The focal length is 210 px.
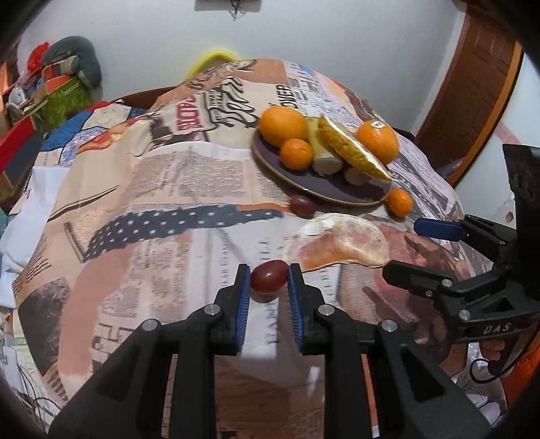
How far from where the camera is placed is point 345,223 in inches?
6.79

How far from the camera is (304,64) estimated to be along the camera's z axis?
121.4 centimetres

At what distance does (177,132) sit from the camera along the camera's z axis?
24.3cm

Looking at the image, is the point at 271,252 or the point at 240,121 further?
the point at 240,121

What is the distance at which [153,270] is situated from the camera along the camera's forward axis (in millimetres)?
133

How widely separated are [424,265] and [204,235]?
8.60 inches

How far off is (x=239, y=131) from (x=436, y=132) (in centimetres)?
231.9

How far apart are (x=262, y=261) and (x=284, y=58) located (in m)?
1.540

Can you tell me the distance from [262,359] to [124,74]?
66.36 inches

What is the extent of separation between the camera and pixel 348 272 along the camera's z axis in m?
0.161

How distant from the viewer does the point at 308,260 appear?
15.4cm

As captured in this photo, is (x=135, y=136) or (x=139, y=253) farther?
(x=135, y=136)

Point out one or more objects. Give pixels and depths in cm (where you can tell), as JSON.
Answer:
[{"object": "peeled pomelo wedge", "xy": [341, 245], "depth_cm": 16.6}, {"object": "dark plate", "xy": [324, 187], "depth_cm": 22.3}, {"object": "newspaper-print cloth", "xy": [162, 189], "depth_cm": 17.8}, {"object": "loose mandarin", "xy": [399, 202], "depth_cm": 20.2}, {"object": "wooden door", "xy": [473, 84]}, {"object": "dark red grape", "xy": [269, 279], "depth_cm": 11.7}]

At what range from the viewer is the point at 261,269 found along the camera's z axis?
121mm

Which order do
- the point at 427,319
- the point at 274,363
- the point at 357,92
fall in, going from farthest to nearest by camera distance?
the point at 357,92 → the point at 427,319 → the point at 274,363

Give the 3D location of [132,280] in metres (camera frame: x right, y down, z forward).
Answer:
(-0.106, 0.048, 0.128)

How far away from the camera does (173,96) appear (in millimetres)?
464

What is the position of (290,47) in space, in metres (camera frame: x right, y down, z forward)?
(0.136, -1.190, 1.088)
